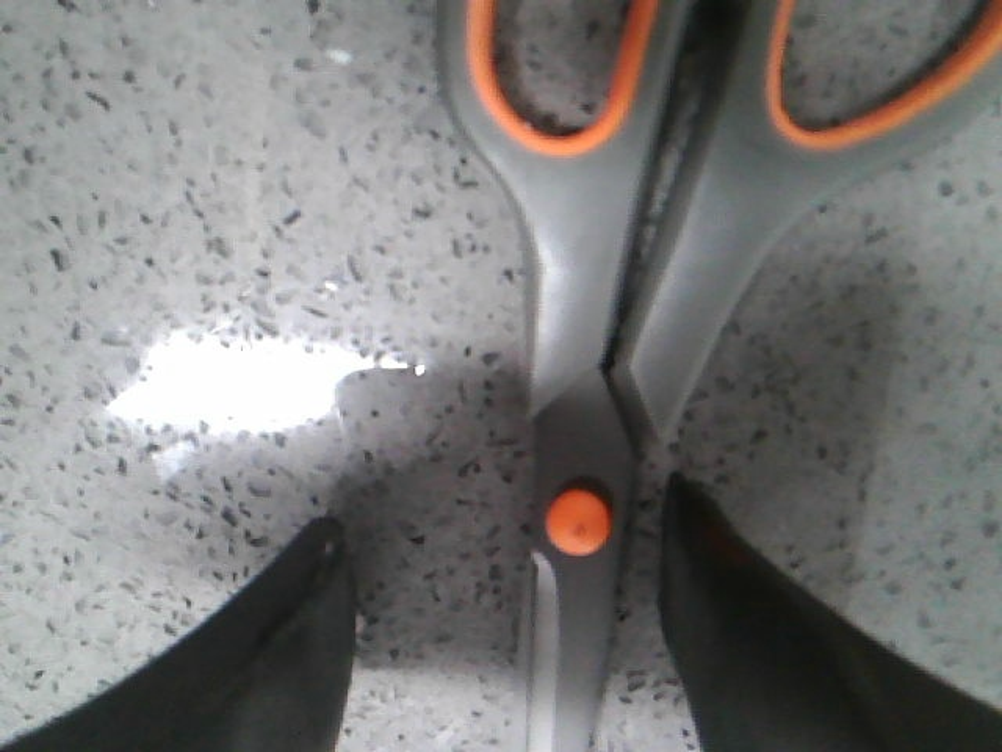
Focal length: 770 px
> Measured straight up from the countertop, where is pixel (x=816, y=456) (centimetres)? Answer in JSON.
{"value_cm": 0.0}
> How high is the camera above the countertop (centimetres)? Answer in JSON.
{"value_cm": 11.9}
